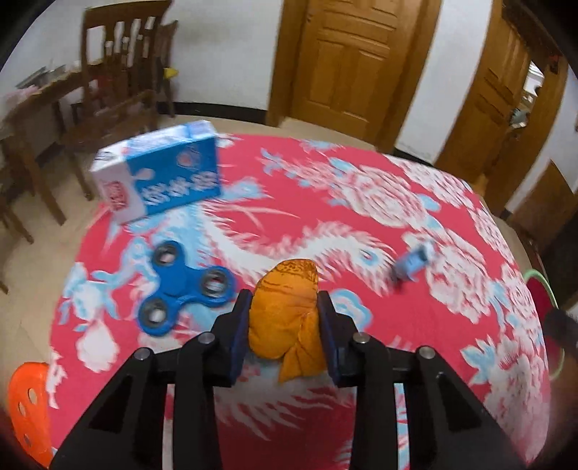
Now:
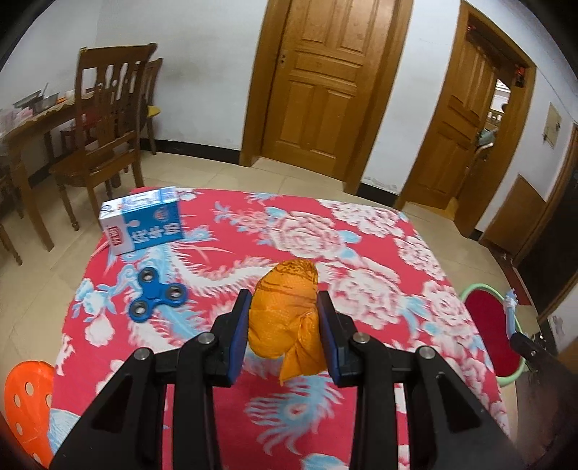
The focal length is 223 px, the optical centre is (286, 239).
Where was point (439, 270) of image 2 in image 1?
[508, 252]
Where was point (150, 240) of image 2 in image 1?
[171, 200]
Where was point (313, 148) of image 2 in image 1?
[343, 109]
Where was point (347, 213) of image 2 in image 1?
[418, 174]
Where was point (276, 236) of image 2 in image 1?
[351, 195]
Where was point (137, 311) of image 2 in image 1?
[152, 318]
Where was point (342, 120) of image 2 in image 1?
[375, 82]
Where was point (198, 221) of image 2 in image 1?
[240, 172]
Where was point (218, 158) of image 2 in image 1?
[242, 119]
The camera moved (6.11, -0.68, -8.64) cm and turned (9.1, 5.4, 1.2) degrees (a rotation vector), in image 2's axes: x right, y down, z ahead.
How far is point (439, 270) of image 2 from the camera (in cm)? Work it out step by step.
In image 1: (508, 252)
Lens distortion: too large to triangulate
Depth: about 33.7 cm
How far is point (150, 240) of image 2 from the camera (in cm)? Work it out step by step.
In image 1: (171, 200)
Lens distortion: too large to triangulate
Depth: about 25.5 cm
